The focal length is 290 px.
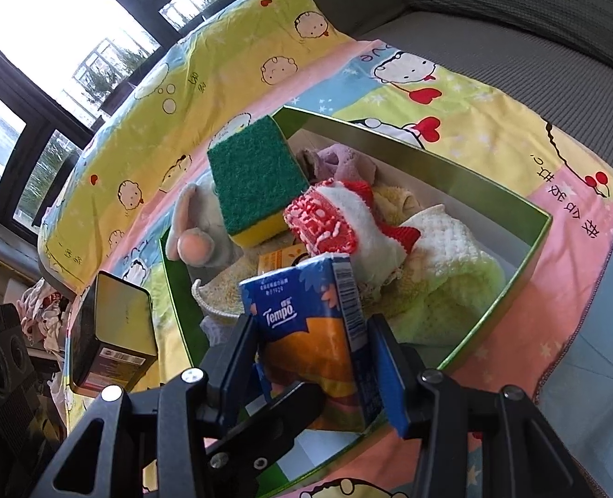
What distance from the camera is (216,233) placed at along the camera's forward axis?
23.1 centimetres

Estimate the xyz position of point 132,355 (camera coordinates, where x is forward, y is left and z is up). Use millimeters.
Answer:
(276, 208, -126)

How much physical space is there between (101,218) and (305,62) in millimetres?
597

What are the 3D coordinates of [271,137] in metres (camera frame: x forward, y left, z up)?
(0.198, 0.026, 0.083)

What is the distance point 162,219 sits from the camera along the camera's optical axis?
463mm

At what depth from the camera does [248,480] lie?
6.8 centimetres

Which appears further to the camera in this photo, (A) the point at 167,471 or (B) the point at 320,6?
(B) the point at 320,6

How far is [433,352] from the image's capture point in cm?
15.5

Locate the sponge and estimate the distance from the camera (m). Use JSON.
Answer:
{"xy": [257, 184], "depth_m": 0.187}

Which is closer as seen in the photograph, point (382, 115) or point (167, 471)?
point (167, 471)

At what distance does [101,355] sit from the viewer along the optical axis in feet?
0.823

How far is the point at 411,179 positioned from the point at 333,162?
0.190ft

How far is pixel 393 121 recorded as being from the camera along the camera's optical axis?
28.4 centimetres

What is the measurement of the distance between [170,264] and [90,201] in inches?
20.39

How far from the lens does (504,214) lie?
4.93 inches

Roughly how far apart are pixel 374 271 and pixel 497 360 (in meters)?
0.106

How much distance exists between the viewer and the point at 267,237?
0.193 metres

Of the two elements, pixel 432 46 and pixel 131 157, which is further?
pixel 131 157

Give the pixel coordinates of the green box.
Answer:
[539,235]
